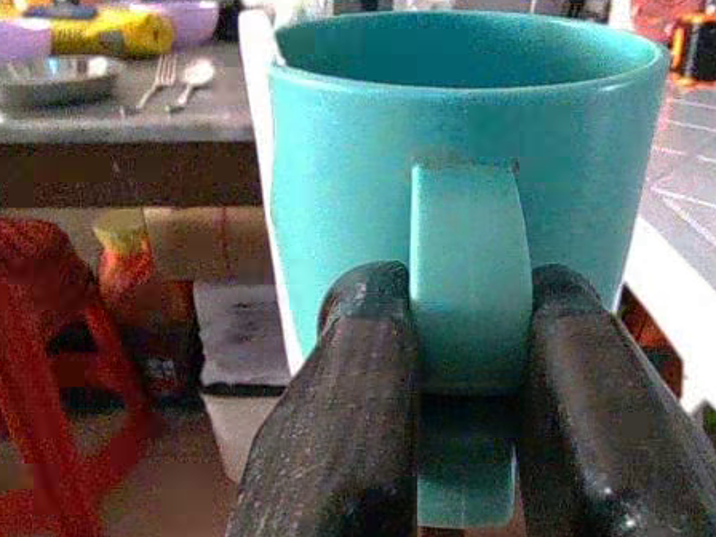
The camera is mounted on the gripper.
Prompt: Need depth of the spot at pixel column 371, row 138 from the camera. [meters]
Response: Depth: 0.095 m.

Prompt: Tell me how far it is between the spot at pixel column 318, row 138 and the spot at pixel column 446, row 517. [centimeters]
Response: About 6.0 cm, straight-line.

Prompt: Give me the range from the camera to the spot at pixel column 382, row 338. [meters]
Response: Looks like 0.073 m.

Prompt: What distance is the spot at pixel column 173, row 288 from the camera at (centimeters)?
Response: The depth is 130.7 cm.

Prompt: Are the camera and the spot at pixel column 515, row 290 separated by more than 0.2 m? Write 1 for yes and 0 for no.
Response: 0

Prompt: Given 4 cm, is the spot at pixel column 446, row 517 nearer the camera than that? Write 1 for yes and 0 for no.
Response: 0

